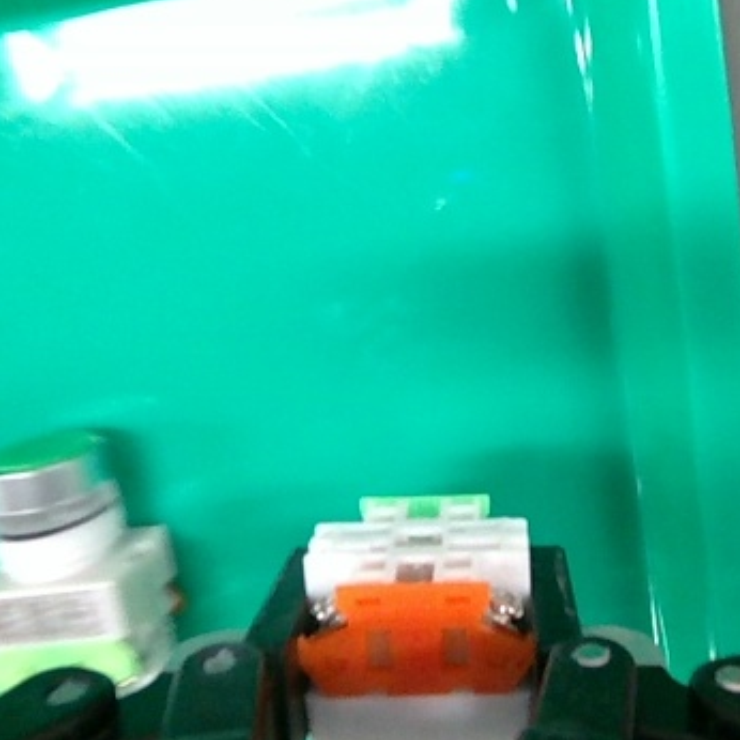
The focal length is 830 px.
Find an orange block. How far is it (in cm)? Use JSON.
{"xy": [415, 638], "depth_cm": 12.4}
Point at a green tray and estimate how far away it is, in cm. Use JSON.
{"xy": [276, 146], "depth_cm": 19.0}
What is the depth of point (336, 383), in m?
0.202
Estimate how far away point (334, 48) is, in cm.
18.5
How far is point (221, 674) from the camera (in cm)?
11.4
